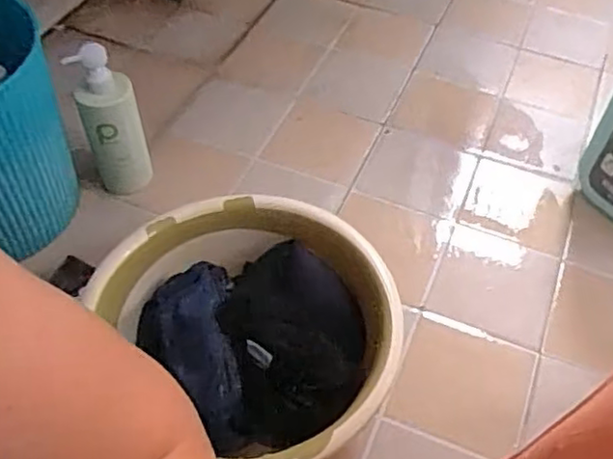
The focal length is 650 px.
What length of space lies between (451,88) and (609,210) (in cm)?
33.0

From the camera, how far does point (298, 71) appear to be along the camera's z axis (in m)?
1.083

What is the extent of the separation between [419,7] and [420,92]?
25.7 centimetres

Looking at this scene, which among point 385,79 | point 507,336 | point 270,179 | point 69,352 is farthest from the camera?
point 385,79

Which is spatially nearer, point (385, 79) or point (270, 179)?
point (270, 179)

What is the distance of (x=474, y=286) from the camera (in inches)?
33.21

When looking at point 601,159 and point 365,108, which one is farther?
point 365,108

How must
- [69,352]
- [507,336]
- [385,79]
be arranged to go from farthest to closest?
[385,79] → [507,336] → [69,352]

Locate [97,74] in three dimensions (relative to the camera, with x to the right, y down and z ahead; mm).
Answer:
(-245, -182, 780)

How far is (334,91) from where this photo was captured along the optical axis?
3.424 ft

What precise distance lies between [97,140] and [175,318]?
1.007ft

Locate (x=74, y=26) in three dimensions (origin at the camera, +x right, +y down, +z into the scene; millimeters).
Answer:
(-392, -345, 1128)

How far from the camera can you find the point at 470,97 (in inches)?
41.71

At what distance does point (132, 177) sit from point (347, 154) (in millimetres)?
299

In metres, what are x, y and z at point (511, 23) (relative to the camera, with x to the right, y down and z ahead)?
(0.384, -0.387, 1.209)

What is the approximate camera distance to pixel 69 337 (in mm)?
286

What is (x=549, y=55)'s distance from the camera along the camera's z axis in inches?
45.78

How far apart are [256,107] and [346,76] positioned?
0.160 metres

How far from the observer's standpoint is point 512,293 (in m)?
0.832

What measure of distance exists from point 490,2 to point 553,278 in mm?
644

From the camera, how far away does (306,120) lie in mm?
998

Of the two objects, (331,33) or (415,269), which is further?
(331,33)

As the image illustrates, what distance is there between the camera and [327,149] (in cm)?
95.1
